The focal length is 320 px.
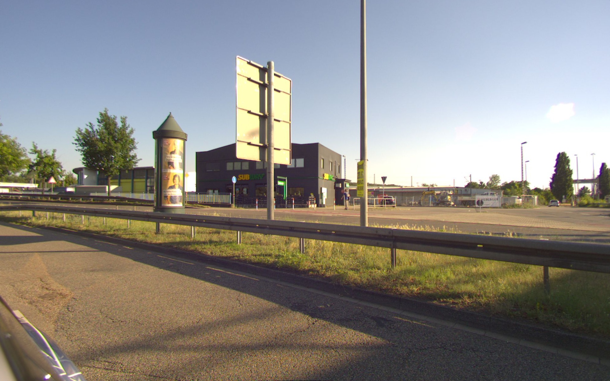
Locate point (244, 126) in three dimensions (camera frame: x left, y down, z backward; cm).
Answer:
(170, -185, -964)

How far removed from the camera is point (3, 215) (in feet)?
62.0

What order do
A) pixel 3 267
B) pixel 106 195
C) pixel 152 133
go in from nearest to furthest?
1. pixel 3 267
2. pixel 152 133
3. pixel 106 195

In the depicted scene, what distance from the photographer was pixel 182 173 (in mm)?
16729

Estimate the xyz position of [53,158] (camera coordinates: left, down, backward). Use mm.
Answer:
(31332, -3789, -40230)

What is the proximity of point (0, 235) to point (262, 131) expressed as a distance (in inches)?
416

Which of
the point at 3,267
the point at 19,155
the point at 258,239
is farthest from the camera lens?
the point at 19,155

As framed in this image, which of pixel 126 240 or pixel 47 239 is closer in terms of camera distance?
pixel 126 240

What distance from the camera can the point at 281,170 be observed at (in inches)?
1525

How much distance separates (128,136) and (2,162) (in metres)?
11.7

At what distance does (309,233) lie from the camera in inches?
232

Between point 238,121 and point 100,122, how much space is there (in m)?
32.4

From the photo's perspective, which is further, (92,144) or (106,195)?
(106,195)

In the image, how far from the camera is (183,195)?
55.0ft

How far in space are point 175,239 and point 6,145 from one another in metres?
26.9

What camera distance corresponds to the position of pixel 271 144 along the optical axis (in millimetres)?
10153

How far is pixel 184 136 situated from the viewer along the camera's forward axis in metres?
16.7

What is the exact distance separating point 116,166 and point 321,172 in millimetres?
22920

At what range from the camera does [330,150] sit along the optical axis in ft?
136

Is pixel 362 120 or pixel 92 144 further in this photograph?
pixel 92 144

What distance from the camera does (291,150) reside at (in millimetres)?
11416

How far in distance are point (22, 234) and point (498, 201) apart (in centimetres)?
5509

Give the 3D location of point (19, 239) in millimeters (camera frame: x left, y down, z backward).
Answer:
(9611, 1654, -10837)
